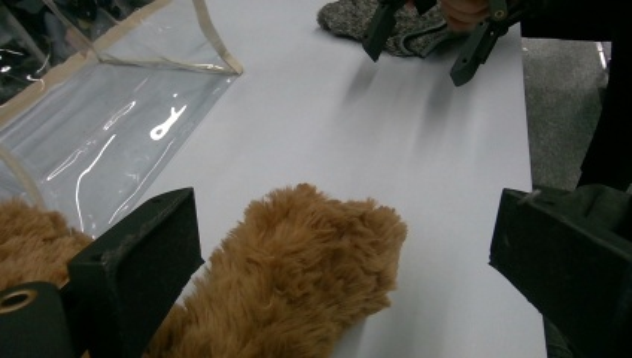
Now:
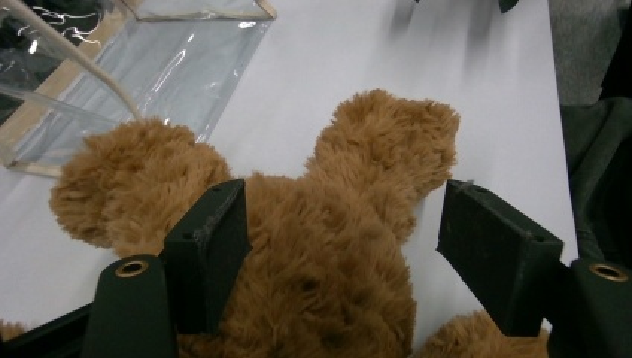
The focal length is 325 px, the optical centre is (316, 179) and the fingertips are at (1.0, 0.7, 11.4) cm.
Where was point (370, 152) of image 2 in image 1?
[272, 279]
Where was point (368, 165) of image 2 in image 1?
[267, 297]
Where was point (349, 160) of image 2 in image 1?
[242, 288]
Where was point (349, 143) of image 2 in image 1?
[248, 262]
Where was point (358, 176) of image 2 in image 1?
[247, 316]
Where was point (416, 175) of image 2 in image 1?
[339, 305]
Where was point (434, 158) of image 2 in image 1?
[367, 282]
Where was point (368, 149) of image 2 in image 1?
[270, 275]
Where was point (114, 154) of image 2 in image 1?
out of view
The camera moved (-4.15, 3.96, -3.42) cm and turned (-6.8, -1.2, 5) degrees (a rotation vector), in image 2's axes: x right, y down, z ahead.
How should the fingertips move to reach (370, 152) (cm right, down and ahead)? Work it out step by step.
Match in image 1: (272, 279)
Lens distortion: small
Without the rotation = (272, 279) rotated by (6.8, 1.2, -5) degrees = (287, 241)
Shift in y = 241 - 152 = 89 px
Pixels from centre = 241 - 179 = 62 px
Depth = (focal length · move down - pixels from centre · move ahead) / shift = (325 · 3.96 - 62 · (-3.42)) / 89 = (1287 - (-212.04)) / 89 = 1499.04 / 89 = 16.8 cm
Right of the camera = (x - centre x) · depth / focal length = (370 - 316) · 16.8 / 325 = 2.8 cm
Down from the camera = (y - centre y) · depth / focal length = (152 - 179) · 16.8 / 325 = -1.4 cm
Offset = (right, down, depth) - fingertips = (2.8, -1.4, 16.8) - (1.0, 0.7, 11.4) = (1.8, -2.1, 5.4) cm
Between the fingers? no
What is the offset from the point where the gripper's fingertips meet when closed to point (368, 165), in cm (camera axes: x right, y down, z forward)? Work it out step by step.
Match in image 1: (267, 297)
Lens distortion: small
Without the rotation = (267, 297) rotated by (6.8, 1.2, -5) degrees = (284, 258)
Shift in y = 258 - 165 = 93 px
Pixels from centre = 258 - 179 = 79 px
Depth = (focal length · move down - pixels from centre · move ahead) / shift = (325 · 3.96 - 79 · (-3.42)) / 93 = (1287 - (-270.18)) / 93 = 1557.18 / 93 = 16.7 cm
Right of the camera = (x - centre x) · depth / focal length = (368 - 316) · 16.7 / 325 = 2.7 cm
Down from the camera = (y - centre y) · depth / focal length = (165 - 179) · 16.7 / 325 = -0.7 cm
Offset = (right, down, depth) - fingertips = (2.7, -0.7, 16.7) - (1.0, 0.7, 11.4) = (1.7, -1.4, 5.3) cm
Between the fingers? no
